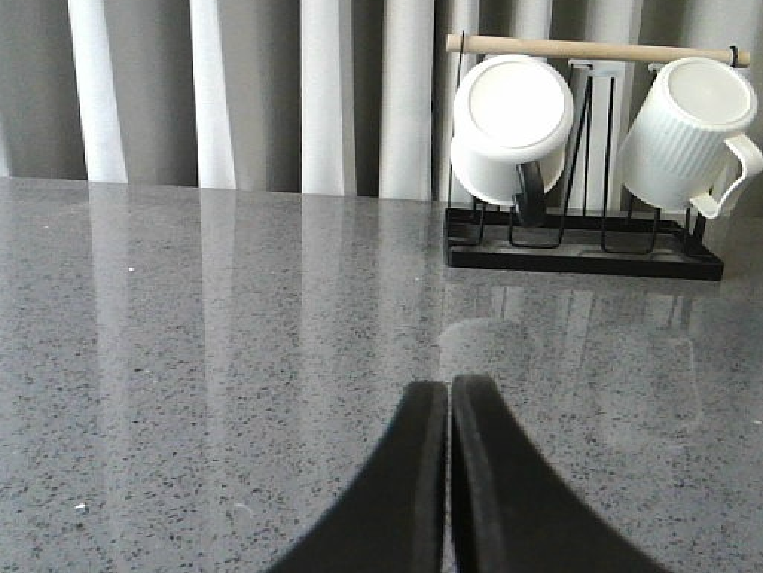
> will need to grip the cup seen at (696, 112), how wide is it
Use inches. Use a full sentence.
To fit around the cup seen at (696, 112), the fingers should spread 3.9 in.
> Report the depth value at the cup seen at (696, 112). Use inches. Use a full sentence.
The scene depth at the cup seen at (696, 112) is 20.7 in.
